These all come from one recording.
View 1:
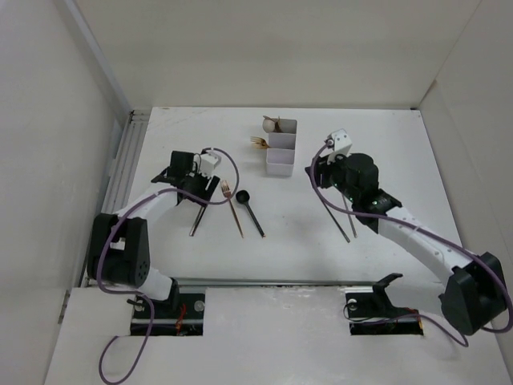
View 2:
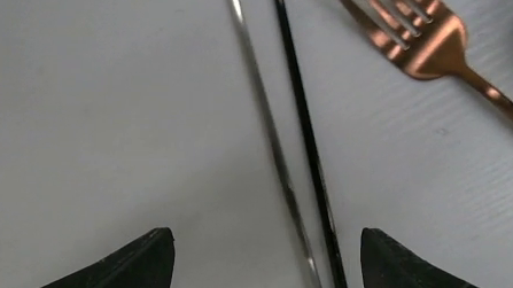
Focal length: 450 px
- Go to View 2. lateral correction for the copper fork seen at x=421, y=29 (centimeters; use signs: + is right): +5.7
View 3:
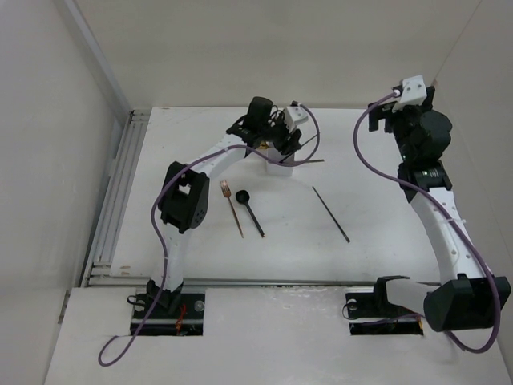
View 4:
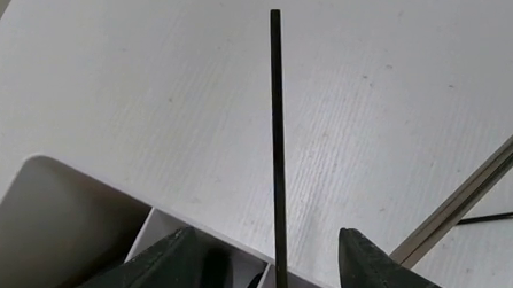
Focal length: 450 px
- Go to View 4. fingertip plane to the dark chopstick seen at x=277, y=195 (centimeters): 9.9
